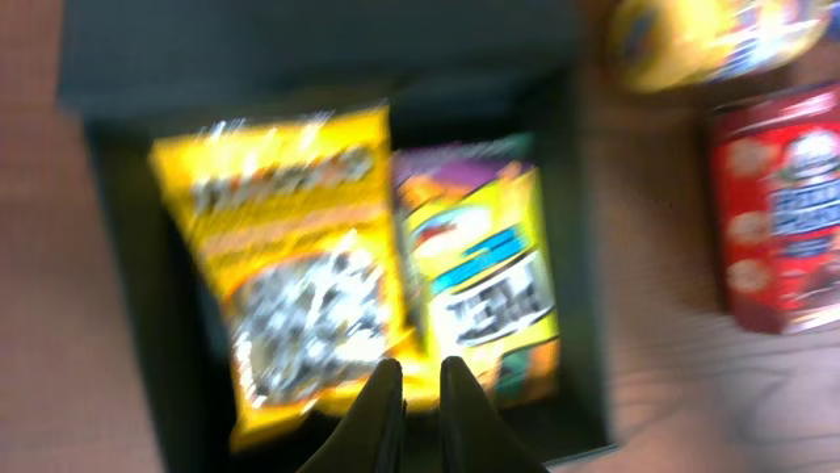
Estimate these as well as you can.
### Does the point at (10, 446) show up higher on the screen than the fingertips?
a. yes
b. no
b

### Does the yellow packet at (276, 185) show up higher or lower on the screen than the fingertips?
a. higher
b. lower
a

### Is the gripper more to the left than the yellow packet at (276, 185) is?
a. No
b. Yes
a

